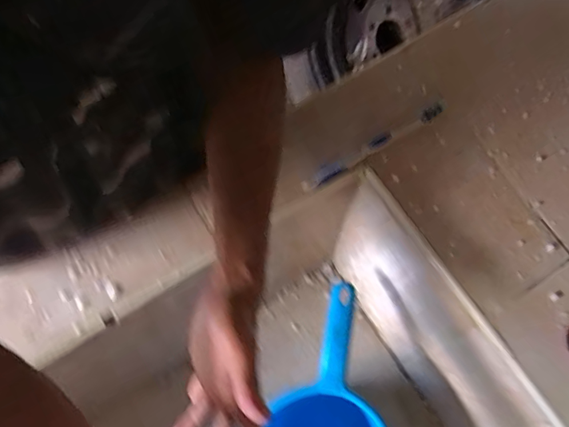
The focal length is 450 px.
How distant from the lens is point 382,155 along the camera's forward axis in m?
0.490

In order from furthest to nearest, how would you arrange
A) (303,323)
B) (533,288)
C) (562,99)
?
1. (303,323)
2. (562,99)
3. (533,288)

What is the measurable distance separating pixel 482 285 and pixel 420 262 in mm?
67

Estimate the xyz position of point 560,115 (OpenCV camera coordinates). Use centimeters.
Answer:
(31.3, -11.1, 48.7)

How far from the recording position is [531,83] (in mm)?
504

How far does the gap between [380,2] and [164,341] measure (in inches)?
39.96

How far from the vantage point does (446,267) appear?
45.3 cm

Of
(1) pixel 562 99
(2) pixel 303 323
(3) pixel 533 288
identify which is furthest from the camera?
(2) pixel 303 323

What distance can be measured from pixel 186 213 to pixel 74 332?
0.518ft

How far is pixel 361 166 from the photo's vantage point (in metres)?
0.493

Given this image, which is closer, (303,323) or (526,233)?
(526,233)

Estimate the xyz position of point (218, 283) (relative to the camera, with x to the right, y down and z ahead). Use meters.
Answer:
(-0.052, 0.056, 0.365)

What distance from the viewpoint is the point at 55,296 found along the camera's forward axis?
47.1cm

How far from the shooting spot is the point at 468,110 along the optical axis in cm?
51.2

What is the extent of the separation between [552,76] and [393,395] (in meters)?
0.444

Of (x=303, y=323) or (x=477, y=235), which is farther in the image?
(x=303, y=323)

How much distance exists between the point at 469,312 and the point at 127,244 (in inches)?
14.13

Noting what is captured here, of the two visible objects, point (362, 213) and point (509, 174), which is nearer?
point (509, 174)

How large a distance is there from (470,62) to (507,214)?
0.675 feet

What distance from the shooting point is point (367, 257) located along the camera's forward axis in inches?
21.96

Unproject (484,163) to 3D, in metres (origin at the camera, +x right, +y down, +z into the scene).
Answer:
(0.223, -0.056, 0.486)

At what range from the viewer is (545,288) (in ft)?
1.444

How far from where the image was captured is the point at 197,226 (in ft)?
1.581
